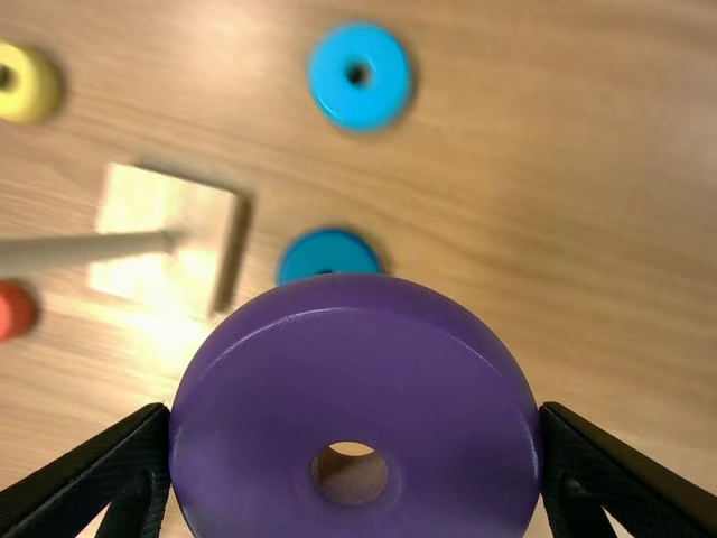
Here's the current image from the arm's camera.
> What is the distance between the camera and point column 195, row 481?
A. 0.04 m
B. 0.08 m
B. 0.08 m
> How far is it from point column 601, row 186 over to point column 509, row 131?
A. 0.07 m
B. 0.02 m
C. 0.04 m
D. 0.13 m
A. 0.07 m
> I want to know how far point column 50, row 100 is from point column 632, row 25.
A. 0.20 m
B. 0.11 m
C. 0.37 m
C. 0.37 m
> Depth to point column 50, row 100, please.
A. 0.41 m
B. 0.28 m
B. 0.28 m
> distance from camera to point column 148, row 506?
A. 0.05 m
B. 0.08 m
B. 0.08 m
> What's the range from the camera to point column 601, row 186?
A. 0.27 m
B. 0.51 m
A. 0.27 m
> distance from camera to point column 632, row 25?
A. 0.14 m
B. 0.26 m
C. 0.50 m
B. 0.26 m
